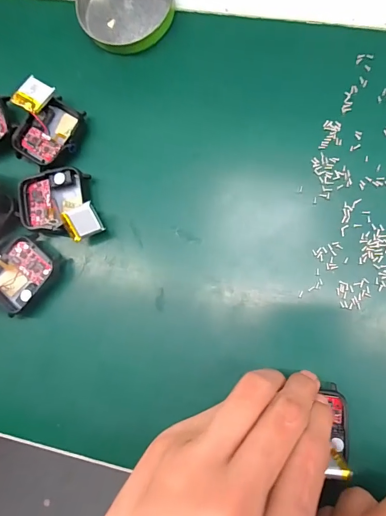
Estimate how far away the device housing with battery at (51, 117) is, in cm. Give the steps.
Opposite edges: (10, 97), (76, 152)
True size: about 5.6 cm
Apparent size = sqrt((76 - 10)^2 + (152 - 97)^2) = 86 px
Focal length: about 350 px
Depth = focal length * true size / apparent size = 350 * 5.6 / 86 = 22.8 cm
